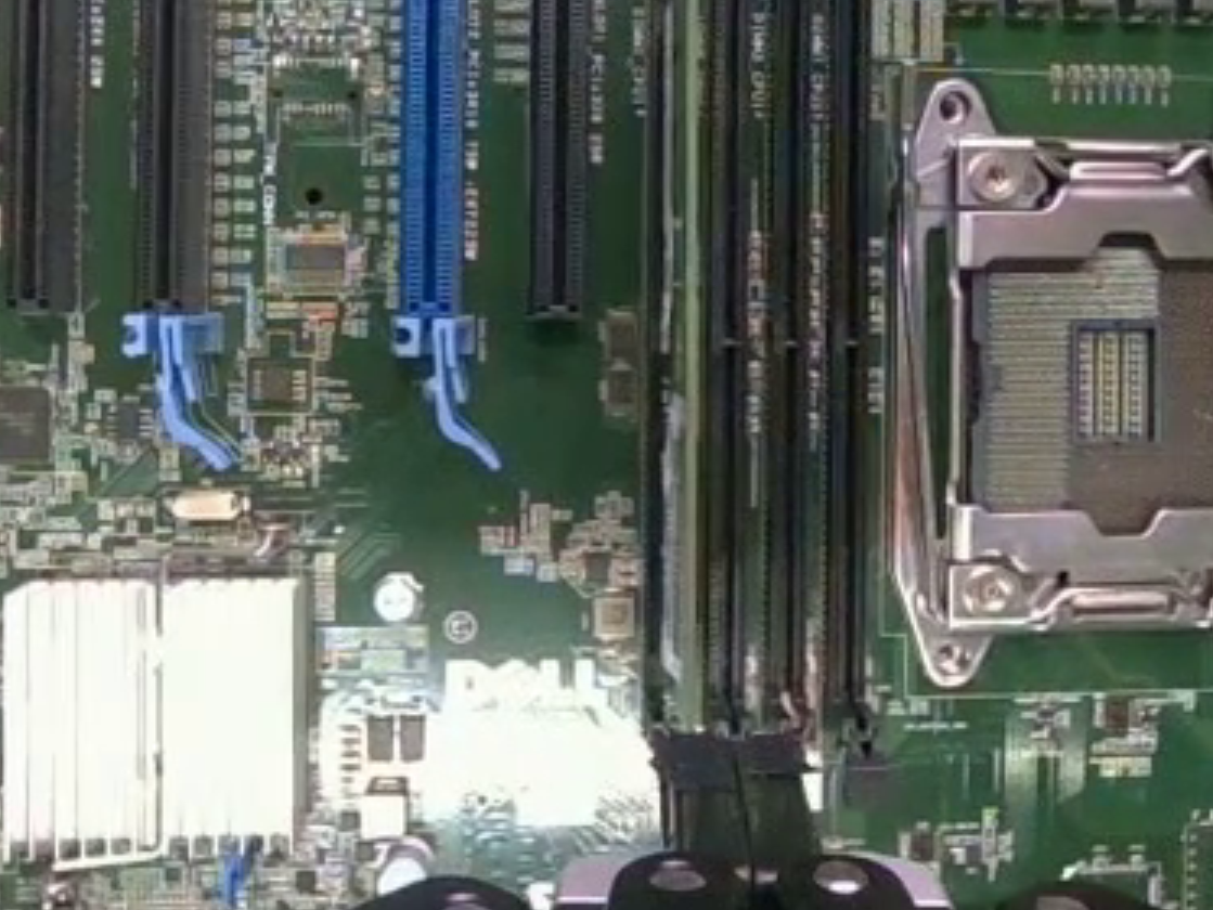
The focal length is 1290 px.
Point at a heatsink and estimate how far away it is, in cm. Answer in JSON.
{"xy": [147, 693], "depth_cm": 19.9}
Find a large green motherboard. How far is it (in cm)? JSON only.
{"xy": [502, 625], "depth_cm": 21.3}
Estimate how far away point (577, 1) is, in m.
0.213
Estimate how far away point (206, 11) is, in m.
0.209
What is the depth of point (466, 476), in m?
0.212
